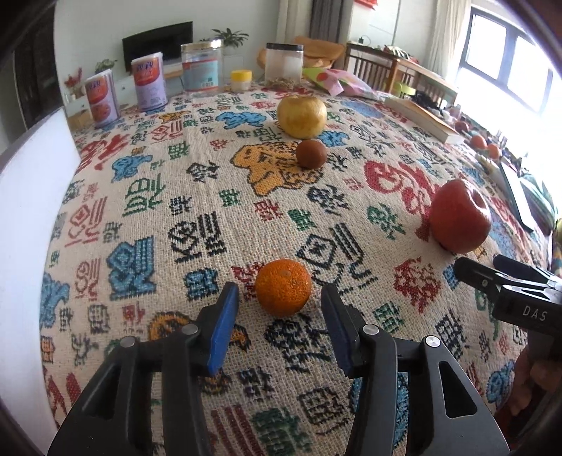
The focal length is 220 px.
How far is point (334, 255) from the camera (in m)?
0.151
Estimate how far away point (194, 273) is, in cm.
13.5
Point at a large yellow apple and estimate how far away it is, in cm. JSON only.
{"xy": [301, 116], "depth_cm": 22.7}
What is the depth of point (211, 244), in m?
0.149
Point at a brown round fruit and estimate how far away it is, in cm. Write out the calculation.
Position in the image: (311, 152)
Endpoints: (295, 154), (327, 154)
Size in the image = 327 - 295 = 32 px
True size ≈ 3.1 cm
Depth = focal length * true size / size in the image = 220 * 3.1 / 32 = 21.3 cm
